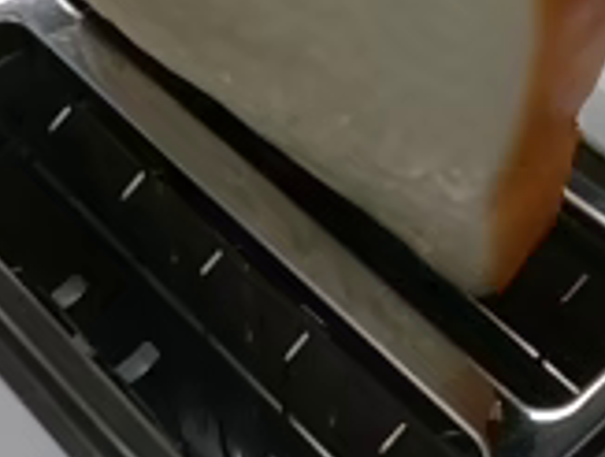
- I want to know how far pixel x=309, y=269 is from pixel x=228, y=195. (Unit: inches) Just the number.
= 0.9
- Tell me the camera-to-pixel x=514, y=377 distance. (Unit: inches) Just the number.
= 7.3
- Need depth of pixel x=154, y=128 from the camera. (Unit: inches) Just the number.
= 8.6
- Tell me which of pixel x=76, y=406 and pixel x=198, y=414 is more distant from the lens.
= pixel x=198, y=414
